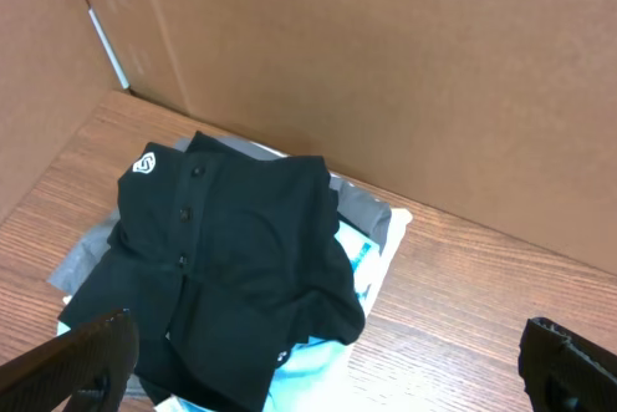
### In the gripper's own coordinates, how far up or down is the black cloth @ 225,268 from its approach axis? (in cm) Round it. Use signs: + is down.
13

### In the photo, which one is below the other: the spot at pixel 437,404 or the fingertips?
the spot at pixel 437,404

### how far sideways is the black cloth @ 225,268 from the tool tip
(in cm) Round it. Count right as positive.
-9

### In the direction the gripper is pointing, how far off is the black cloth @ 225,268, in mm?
199

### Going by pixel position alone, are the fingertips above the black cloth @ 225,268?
no

